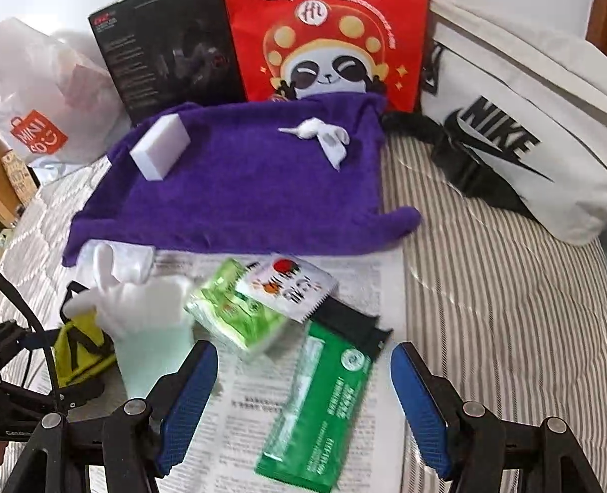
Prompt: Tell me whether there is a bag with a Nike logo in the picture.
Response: Yes, a pale bag with a black Nike logo is at the upper right.

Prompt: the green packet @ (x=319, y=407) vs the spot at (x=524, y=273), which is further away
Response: The spot at (x=524, y=273)

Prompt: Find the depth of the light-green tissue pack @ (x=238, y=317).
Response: 8in

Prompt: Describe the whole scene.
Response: A striped, quilted surface is partly covered by a newspaper sheet holding a long green packet, a light-green pack, a small white packet with printed pictures and some white and yellow-and-black fabric items. Behind the newspaper, a purple cloth holds a white block and a small white object, with a plastic bag, a black box, a red bag with a cartoon panda and a Nike bag around it. Two dark gripper fingers with blue pads reach in from the bottom.

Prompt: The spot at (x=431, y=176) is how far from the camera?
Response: 13in

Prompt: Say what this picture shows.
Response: A gripper reaches over a bed-like surface where packets lie on newspaper, with a purple cloth and several bags behind them.

